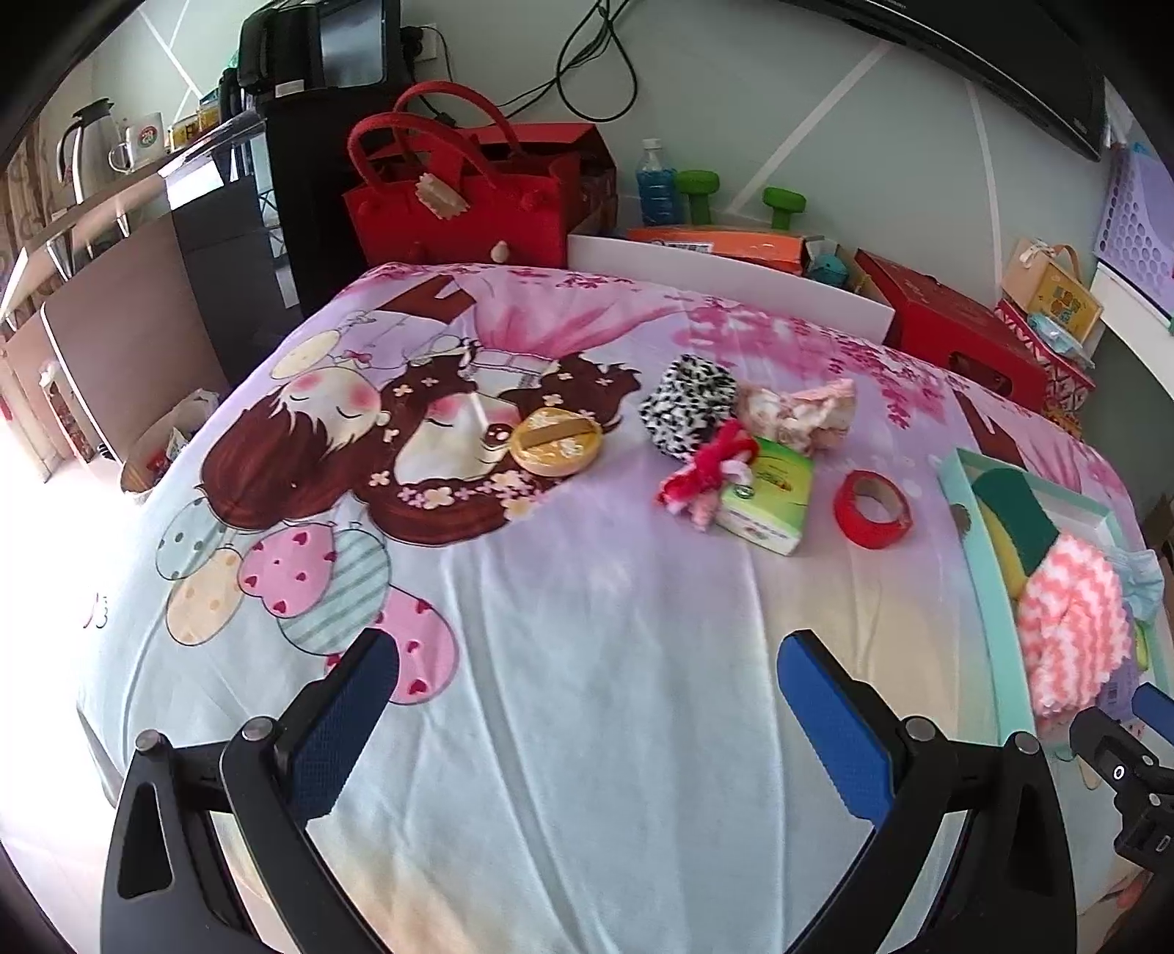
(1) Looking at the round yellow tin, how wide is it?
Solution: 0.051 m
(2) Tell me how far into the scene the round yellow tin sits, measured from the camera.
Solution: 0.252 m
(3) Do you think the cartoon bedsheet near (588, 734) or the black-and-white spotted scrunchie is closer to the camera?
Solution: the cartoon bedsheet
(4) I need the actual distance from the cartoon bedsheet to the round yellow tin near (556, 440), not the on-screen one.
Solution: 0.156 m
